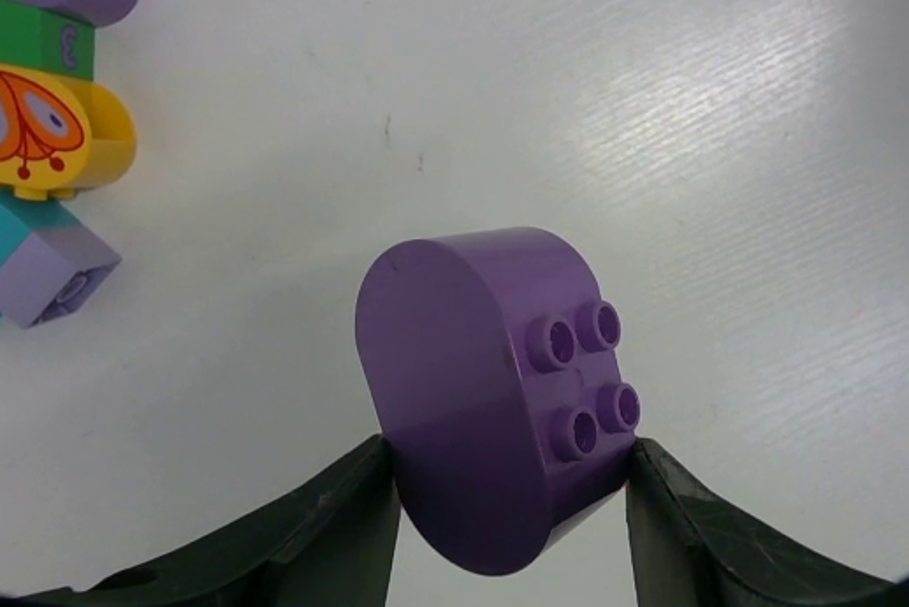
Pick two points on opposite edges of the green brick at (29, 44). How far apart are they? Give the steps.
Actual size: about 1.8 cm
Endpoints: (25, 66), (36, 9)
Apparent size = sqrt((36 - 25)^2 + (66 - 9)^2) = 58 px
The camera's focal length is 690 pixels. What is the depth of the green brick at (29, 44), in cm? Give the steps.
Depth = focal length * actual size / apparent size = 690 * 1.8 / 58 = 21.4 cm
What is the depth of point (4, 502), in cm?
29.4
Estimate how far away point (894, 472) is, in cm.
31.3
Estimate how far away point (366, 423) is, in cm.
29.4
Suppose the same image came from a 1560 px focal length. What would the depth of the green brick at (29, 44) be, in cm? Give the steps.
Depth = focal length * actual size / apparent size = 1560 * 1.8 / 58 = 48.4 cm
